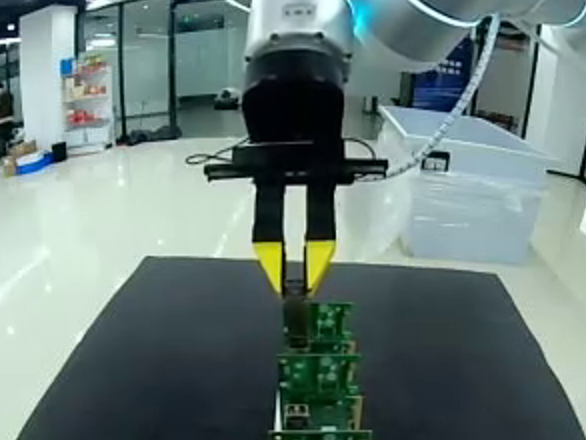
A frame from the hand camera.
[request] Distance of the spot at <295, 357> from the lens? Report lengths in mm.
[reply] 309 millimeters, roughly.
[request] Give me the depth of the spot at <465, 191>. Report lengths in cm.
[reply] Estimated at 229.4 centimeters.
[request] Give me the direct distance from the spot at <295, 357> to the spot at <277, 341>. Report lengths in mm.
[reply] About 259 millimeters, straight-line.
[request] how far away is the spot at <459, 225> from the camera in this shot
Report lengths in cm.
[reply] Roughly 235.7 centimeters from the viewpoint.
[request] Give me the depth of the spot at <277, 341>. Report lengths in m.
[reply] Estimated at 0.560 meters.
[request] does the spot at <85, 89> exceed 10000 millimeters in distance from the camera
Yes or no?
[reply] No.
